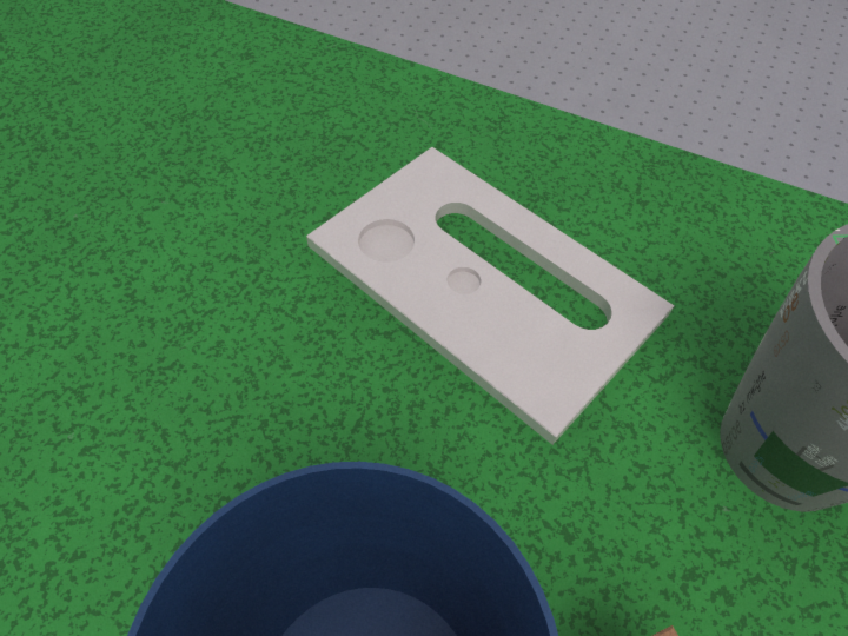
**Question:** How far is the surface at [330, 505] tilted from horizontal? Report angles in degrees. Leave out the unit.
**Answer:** 86

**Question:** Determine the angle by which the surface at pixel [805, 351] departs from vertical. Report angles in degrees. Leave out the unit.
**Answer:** 4

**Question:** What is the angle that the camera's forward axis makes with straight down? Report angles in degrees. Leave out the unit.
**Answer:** 34

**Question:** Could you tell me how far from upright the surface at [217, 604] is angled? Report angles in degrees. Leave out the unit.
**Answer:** 4

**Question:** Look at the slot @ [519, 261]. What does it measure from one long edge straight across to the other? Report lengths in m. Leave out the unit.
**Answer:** 0.02

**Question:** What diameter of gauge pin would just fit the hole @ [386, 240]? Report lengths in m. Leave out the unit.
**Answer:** 0.03

